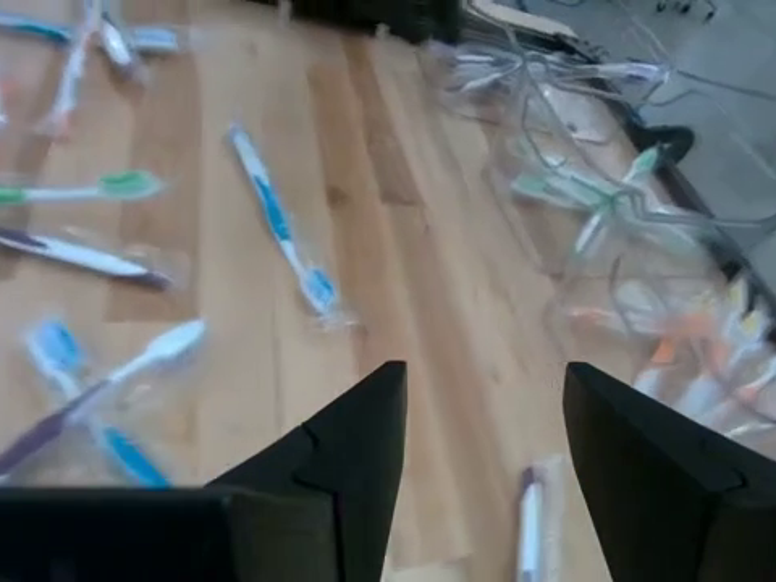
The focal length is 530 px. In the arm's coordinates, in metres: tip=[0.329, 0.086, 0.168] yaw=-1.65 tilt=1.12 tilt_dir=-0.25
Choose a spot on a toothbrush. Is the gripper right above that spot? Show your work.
Toothbrush: at (172, 346)
Where the gripper would land: below the image
Offset right in the image ≈ -0.096 m
Offset up in the image ≈ 0.099 m
Image right, in the arm's axes = (cos(yaw), sin(yaw)) = (cos(-1.65), sin(-1.65)) = (-0.079, -0.997)
Image up, in the arm's axes = (-sin(yaw), cos(yaw)) = (0.997, -0.079)
Move = offset right * image right + offset up * image up = -0.096 * (-0.079, -0.997) + 0.099 * (0.997, -0.079) = (0.106, 0.088) m
New position = tip + move = (0.329, 0.086) + (0.106, 0.088) = (0.435, 0.174) m
Distance to move = sqrt(0.106^2 + 0.088^2) = 0.138 m
Lined up (within 0.02 m)? 0.138 >= 0.02, so no
